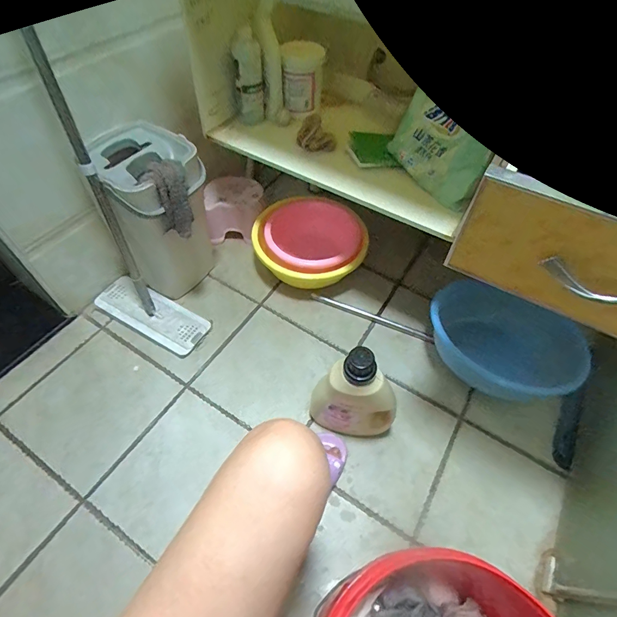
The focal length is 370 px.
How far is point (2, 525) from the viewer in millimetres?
706

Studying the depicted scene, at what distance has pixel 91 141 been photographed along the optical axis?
0.780 meters

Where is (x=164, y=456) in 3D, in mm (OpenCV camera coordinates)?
(-314, 323, 803)

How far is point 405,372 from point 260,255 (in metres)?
0.521

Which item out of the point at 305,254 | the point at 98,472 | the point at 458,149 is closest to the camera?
the point at 458,149

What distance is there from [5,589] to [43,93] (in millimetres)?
873

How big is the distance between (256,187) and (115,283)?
0.507 m

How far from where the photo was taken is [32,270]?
0.916 meters

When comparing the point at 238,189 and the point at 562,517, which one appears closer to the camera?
the point at 562,517

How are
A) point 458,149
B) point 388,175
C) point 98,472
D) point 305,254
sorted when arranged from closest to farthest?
1. point 458,149
2. point 98,472
3. point 388,175
4. point 305,254

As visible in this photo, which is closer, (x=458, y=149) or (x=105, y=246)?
(x=458, y=149)

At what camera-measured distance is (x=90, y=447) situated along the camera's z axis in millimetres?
817

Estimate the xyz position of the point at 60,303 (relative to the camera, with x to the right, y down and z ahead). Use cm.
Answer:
(-75.0, -1.6, 111.0)

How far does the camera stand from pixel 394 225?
108.7cm

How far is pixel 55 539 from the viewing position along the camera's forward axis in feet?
2.300

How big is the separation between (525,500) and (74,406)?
3.442 feet

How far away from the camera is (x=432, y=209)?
3.289 ft

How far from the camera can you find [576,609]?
0.641m

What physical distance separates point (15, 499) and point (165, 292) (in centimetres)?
55.0

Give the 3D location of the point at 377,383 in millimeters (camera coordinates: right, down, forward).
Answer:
(128, 139, 678)

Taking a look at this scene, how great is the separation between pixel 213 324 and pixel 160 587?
0.738m

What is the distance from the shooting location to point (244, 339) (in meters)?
0.999

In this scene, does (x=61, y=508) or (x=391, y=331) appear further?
(x=391, y=331)
